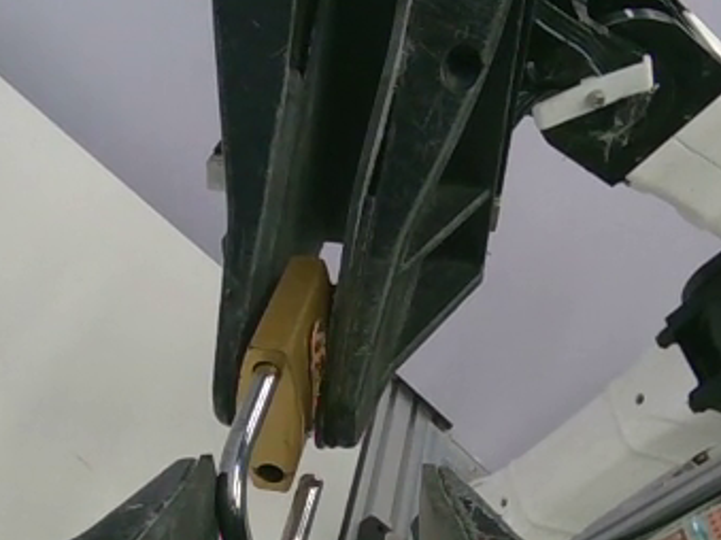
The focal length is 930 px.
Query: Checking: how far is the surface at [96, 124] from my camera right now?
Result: 0.872 metres.
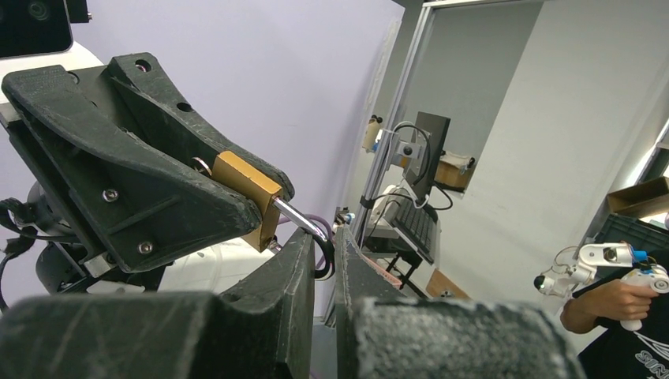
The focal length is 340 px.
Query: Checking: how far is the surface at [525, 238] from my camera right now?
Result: 2.286 metres.
